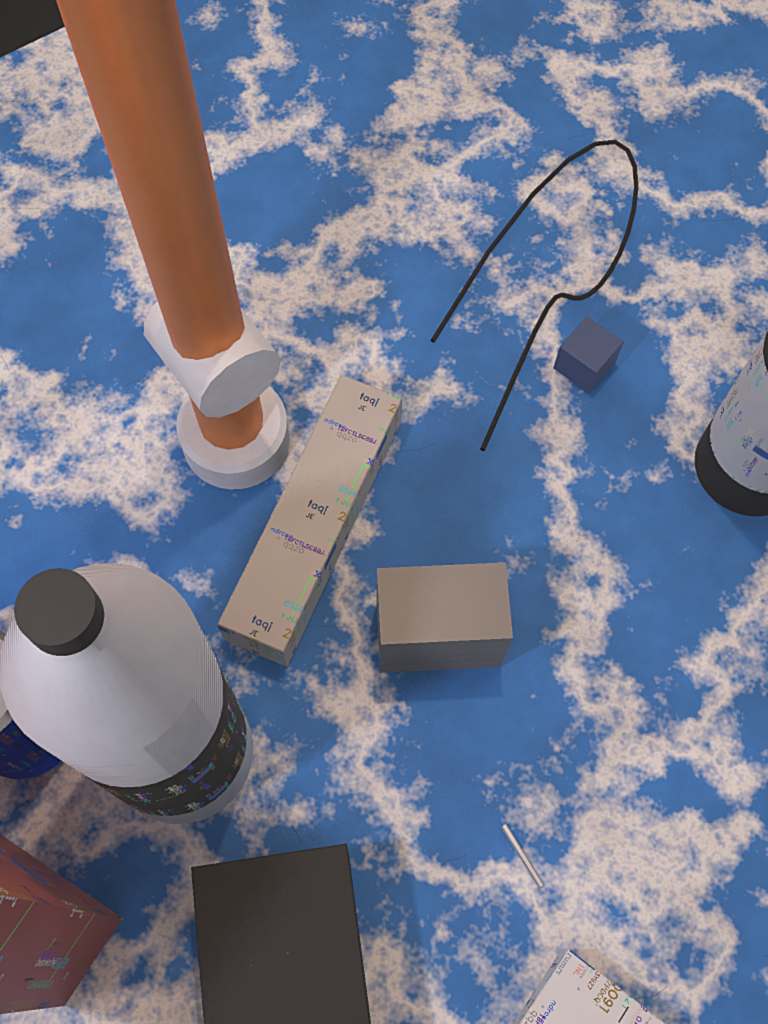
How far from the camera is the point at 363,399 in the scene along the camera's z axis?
767 millimetres

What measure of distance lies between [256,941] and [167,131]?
0.41 metres

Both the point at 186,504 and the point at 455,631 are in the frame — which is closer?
the point at 455,631

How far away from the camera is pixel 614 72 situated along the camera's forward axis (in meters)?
0.92

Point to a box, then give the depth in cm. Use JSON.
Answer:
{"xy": [311, 521], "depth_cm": 73.4}

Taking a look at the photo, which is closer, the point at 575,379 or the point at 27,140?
the point at 575,379

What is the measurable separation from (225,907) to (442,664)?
0.653 ft

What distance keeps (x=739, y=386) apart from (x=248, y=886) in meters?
0.41

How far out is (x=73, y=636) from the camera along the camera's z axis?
0.42m

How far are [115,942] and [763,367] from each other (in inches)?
19.77

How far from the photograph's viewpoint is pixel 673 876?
2.274 ft

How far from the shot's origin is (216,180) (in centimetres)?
87.7

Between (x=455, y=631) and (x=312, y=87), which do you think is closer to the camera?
(x=455, y=631)

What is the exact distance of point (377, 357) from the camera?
0.82m

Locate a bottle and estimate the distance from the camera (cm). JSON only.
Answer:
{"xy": [125, 690], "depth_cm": 46.6}

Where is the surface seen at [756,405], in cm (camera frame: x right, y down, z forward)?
(21.8, -6.2, 67.5)

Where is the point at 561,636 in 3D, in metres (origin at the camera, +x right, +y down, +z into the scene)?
(0.115, 0.081, 0.747)

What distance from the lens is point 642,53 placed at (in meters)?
0.93

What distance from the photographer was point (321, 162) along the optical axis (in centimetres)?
88.4
